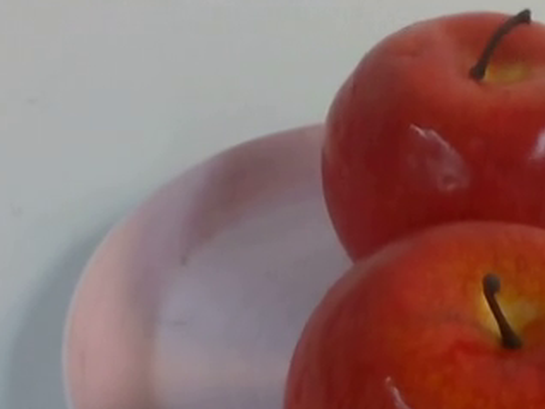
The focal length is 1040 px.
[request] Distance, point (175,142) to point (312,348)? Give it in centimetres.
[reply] 16.9 cm
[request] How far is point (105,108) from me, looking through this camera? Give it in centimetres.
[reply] 37.4 cm
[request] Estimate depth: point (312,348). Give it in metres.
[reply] 0.202 m
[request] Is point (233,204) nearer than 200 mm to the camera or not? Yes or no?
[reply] no
